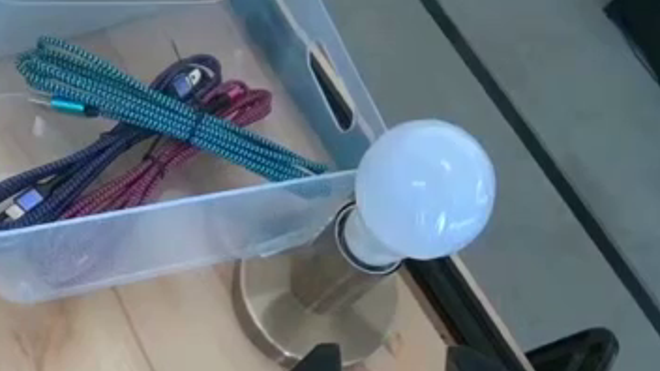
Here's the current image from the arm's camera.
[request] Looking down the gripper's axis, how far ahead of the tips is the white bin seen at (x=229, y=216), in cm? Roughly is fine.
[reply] 17 cm
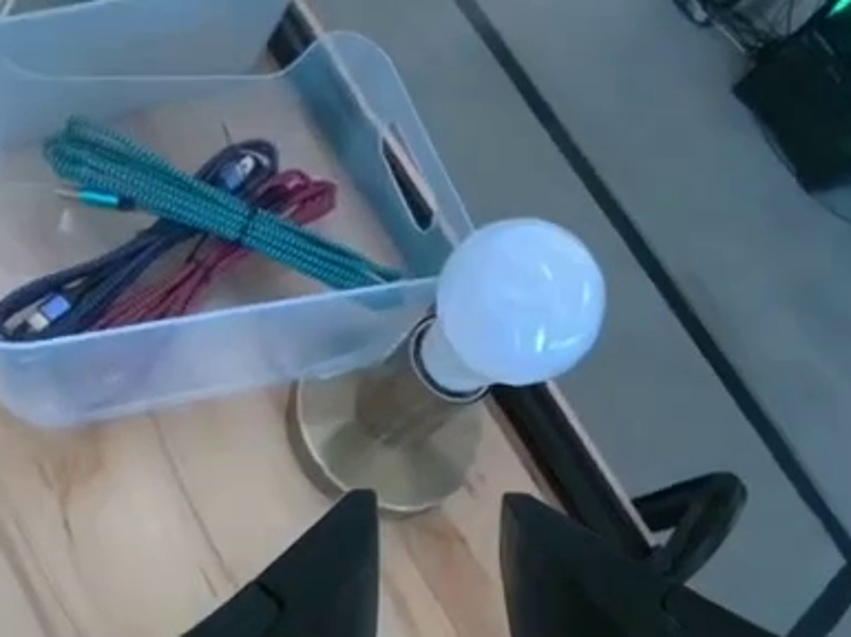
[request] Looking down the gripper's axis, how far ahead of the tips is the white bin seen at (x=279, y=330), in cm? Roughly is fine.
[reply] 17 cm
